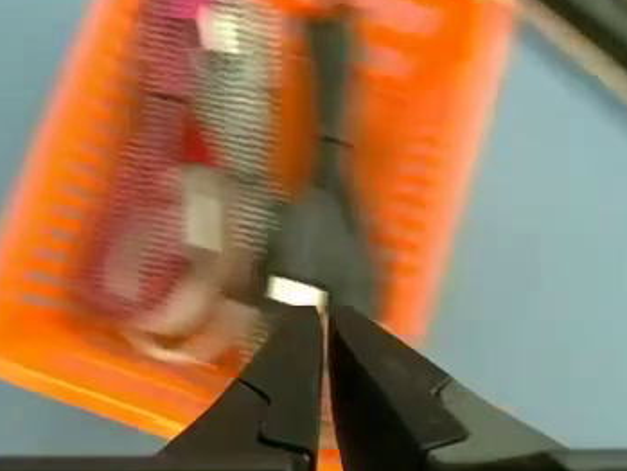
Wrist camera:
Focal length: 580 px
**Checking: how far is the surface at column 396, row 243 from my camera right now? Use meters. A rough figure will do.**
0.17 meters

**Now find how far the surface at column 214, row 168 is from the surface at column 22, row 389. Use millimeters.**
110 millimeters

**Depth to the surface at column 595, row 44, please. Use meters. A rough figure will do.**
0.24 meters

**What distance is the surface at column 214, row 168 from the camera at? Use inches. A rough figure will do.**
7 inches

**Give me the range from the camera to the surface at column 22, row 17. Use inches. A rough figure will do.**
9 inches

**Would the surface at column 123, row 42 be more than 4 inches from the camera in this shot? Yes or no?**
Yes

